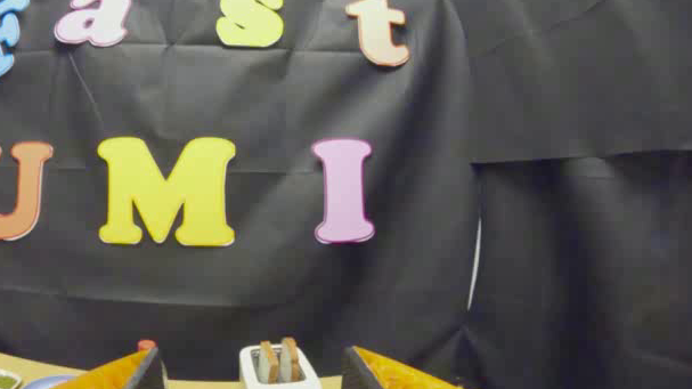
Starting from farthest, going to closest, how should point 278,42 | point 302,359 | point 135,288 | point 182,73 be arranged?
point 278,42 > point 182,73 > point 135,288 > point 302,359

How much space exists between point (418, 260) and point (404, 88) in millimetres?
538

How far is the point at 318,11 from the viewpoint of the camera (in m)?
0.960

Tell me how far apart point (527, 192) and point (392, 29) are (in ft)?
2.190

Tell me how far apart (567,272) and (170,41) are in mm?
1170

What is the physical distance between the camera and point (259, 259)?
853 mm

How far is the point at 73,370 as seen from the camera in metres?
0.577

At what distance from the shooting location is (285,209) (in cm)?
88.5

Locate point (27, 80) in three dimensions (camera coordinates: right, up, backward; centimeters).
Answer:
(-82.9, 36.5, -66.0)

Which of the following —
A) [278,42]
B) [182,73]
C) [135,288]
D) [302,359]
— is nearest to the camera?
[302,359]

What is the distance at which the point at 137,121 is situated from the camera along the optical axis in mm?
773

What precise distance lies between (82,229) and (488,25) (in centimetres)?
127.6

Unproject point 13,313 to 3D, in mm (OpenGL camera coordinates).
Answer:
(-835, -374, -606)

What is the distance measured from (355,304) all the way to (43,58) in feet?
3.786

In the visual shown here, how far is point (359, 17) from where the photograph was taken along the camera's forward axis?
986 mm

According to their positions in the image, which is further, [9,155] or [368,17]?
[368,17]

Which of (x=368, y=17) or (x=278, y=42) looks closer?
(x=278, y=42)

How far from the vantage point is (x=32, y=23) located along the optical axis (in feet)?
2.141

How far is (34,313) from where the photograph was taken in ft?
2.082

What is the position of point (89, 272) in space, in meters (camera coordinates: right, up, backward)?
(-0.605, -0.224, -0.709)

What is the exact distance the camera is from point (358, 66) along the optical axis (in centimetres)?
97.8

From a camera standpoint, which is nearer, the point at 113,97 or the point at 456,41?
the point at 113,97

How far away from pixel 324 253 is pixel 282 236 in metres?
0.118
